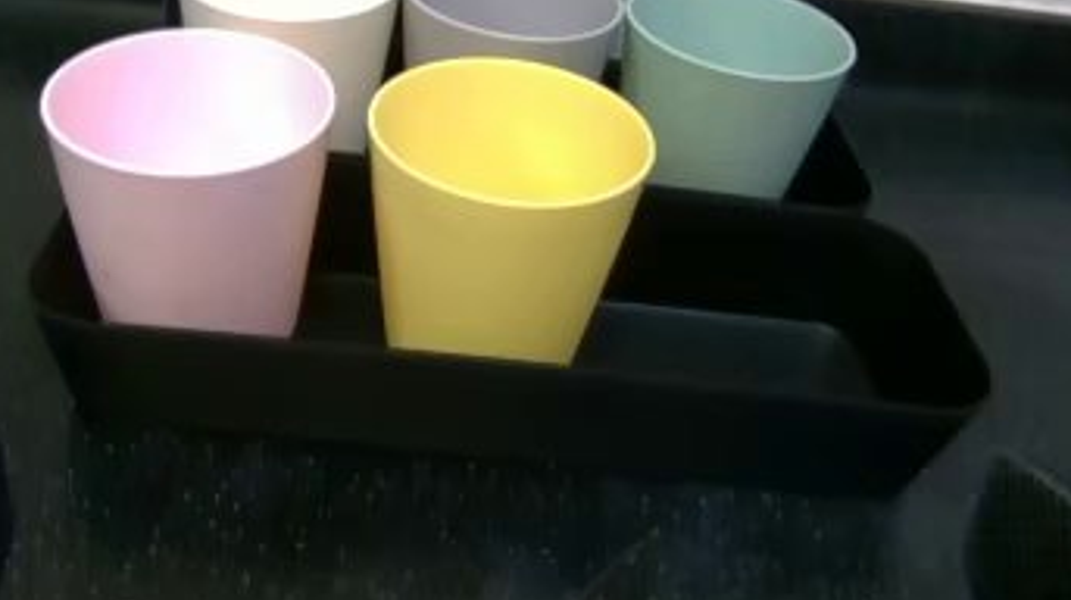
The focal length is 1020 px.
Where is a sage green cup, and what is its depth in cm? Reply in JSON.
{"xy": [747, 39], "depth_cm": 36.0}
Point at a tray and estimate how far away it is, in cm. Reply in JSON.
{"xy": [838, 339], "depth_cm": 33.9}
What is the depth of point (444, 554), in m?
0.259
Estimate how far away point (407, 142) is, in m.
0.285
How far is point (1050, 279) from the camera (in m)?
0.385
